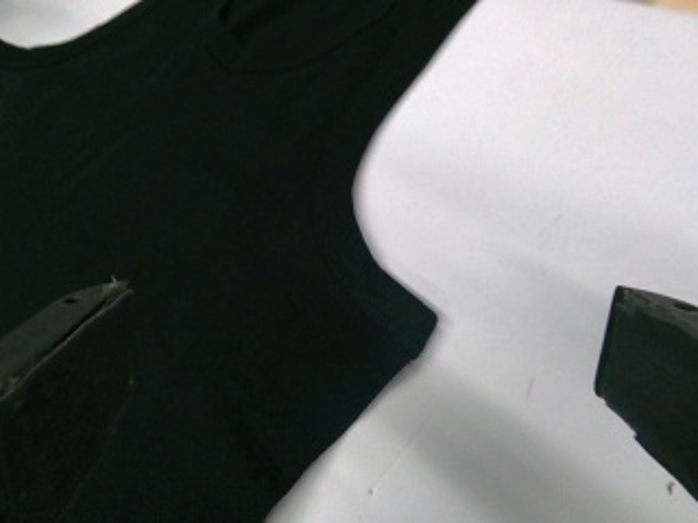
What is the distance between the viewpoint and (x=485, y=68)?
0.23 meters

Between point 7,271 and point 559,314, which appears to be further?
point 7,271

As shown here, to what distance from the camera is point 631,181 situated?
18.6cm

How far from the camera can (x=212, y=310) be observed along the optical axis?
7.39 inches

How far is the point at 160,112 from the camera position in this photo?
25.3 cm

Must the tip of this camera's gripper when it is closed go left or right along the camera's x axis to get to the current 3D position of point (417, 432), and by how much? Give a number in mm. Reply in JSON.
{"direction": "right", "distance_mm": 21}

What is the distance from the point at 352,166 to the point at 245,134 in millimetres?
61

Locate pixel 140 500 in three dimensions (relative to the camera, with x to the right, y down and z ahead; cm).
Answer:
(-7.1, 8.1, 15.5)

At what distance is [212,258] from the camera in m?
0.20

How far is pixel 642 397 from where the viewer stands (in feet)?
0.28

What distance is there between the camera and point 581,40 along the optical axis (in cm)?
22.5

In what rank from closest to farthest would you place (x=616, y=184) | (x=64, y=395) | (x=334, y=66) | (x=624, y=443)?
1. (x=64, y=395)
2. (x=624, y=443)
3. (x=616, y=184)
4. (x=334, y=66)

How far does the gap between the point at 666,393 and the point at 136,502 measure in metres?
0.16

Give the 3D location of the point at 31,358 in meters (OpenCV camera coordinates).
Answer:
(-0.042, 0.013, 0.060)

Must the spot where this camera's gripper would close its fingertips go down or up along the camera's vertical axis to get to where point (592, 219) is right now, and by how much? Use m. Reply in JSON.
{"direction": "up", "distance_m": 0.022}

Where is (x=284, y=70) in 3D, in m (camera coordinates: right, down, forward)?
(-0.035, -0.102, 0.250)

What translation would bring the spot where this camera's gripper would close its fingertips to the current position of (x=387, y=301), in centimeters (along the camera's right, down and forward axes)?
(1.2, 0.8, 6.4)

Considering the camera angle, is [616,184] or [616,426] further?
[616,184]

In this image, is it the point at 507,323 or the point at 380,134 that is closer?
the point at 507,323

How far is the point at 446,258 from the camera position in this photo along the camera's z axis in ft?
0.60

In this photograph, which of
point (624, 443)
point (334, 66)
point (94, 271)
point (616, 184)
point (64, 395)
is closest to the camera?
point (64, 395)

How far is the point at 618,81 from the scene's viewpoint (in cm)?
21.0

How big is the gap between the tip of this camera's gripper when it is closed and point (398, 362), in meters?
0.06

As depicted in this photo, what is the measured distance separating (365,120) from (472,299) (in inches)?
3.94

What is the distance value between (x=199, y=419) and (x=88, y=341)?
0.346 ft

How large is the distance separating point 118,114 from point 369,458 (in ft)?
0.74

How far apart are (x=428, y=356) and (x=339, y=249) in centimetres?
5.5
